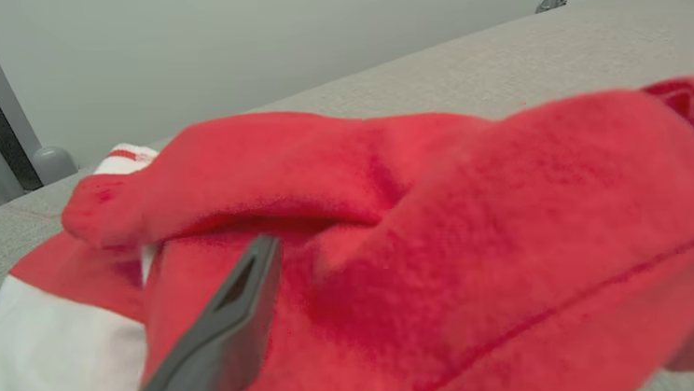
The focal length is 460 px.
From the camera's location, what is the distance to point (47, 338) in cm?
14.7

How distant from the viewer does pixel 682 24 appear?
48.2 centimetres

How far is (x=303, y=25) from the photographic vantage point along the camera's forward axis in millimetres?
665

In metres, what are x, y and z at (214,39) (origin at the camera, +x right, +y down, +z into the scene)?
(-0.166, -0.195, 0.595)

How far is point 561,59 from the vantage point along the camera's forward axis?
1.362 ft

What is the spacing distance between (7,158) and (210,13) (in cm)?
28.0

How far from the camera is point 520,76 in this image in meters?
0.391

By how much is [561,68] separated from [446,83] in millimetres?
104

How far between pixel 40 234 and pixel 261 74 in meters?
0.434

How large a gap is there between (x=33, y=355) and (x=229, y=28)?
0.527 m

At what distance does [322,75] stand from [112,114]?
0.307 m

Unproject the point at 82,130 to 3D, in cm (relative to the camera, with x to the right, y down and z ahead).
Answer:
(-30.7, -7.5, 55.0)

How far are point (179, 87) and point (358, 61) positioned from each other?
29.5cm

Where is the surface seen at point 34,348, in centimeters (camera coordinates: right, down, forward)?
(-10.0, 4.9, 14.6)

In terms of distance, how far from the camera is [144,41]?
544mm

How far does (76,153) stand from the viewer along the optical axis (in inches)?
22.00

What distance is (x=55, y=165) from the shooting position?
1.784ft

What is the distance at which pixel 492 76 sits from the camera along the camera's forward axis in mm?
393
